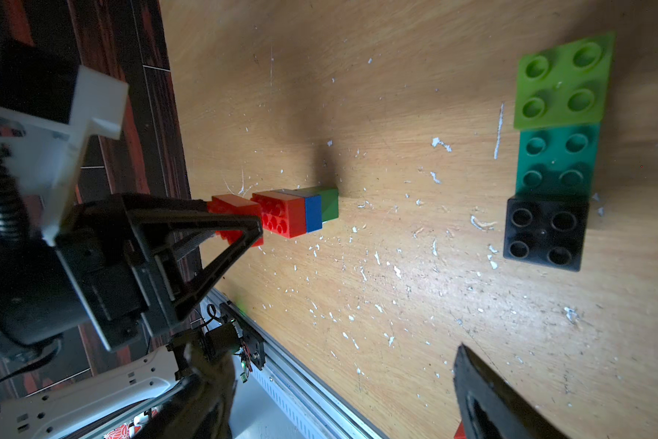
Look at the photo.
Q: Should the camera pan left to bring the teal brick at (555, 161) to the centre of the shot?
(a) no
(b) yes
A: a
Q: If we cropped this photo down to only its left half, would the black brick at (544, 230) still be in it?
(a) yes
(b) no
A: b
Q: If the gripper visits the lime brick at (562, 80) and then comes home, is the outward part of the trip rightward as seen from the wrist camera?
(a) yes
(b) no
A: a
Q: If the gripper moved sideways into the lime brick at (562, 80), which side of the gripper, right or left, would trail behind the contact, as the camera sees it?
(a) right
(b) left
A: b
